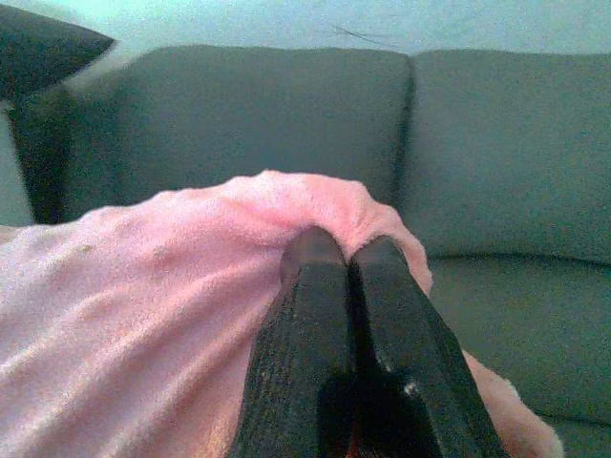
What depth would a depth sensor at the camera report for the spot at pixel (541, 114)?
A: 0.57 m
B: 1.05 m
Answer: A
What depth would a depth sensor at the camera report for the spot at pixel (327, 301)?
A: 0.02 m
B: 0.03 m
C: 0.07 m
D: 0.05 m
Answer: C
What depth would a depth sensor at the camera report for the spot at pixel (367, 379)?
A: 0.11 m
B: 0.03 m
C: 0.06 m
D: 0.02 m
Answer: C
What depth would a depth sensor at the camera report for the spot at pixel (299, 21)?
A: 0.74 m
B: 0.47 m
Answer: A
